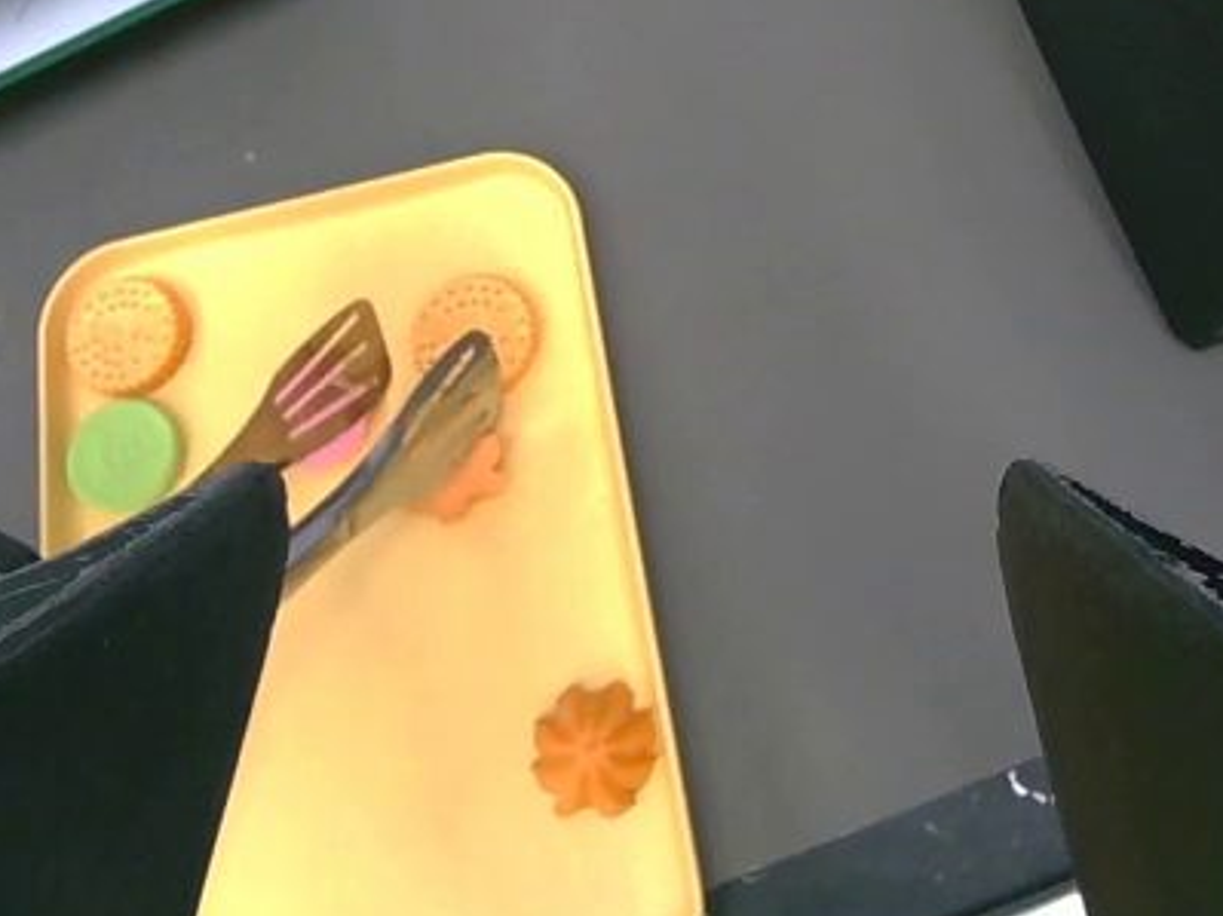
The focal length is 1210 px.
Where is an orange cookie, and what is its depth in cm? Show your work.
Position in the image: (127, 329)
Edges: (128, 277), (128, 393)
Apparent span = 393 − 277 = 116 px
Physical span ≈ 4.7 cm
Distance = focal length × physical span / apparent span = 1210 × 4.7 / 116 = 49.0 cm
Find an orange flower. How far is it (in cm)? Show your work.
Position in the image: (596, 742)
Edges: (537, 750), (657, 750)
Apparent span = 657 − 537 = 120 px
Physical span ≈ 4.0 cm
Distance = focal length × physical span / apparent span = 1210 × 4.0 / 120 = 40.3 cm
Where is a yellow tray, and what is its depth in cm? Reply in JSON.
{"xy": [400, 889], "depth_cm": 39.9}
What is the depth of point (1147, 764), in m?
0.105
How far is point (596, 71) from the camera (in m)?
0.490
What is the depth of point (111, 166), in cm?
50.6
